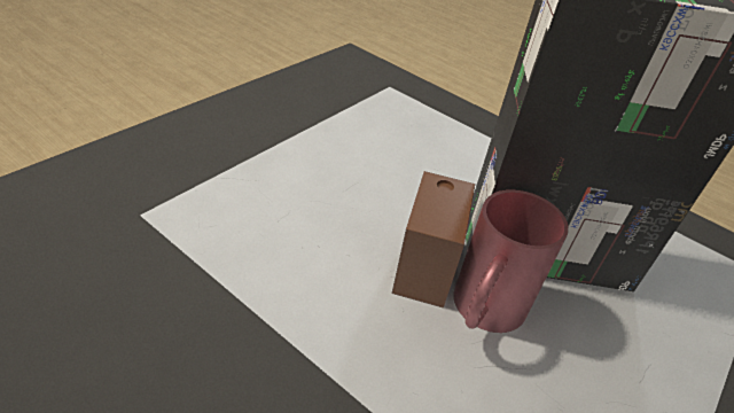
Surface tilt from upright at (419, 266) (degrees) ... 0 degrees
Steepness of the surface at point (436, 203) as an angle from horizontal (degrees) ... 0 degrees
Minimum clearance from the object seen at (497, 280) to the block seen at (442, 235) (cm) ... 0.6cm
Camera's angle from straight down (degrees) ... 49 degrees
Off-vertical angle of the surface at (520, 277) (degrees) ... 0 degrees
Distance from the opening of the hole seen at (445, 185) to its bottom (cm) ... 0.3cm
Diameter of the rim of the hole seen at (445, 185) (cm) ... 1.5cm
